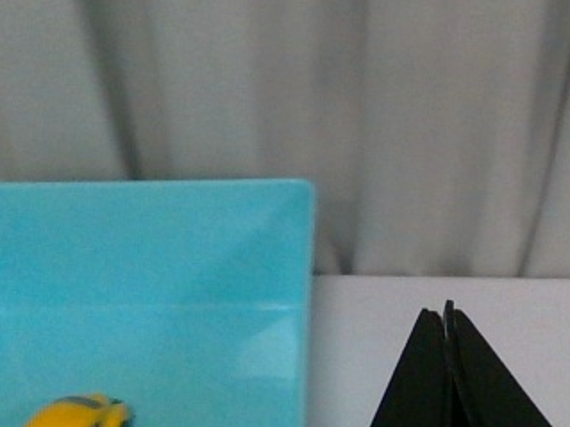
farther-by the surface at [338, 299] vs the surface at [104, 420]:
4 inches.
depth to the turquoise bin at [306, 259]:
16 inches.
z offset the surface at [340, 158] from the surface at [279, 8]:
3 inches.
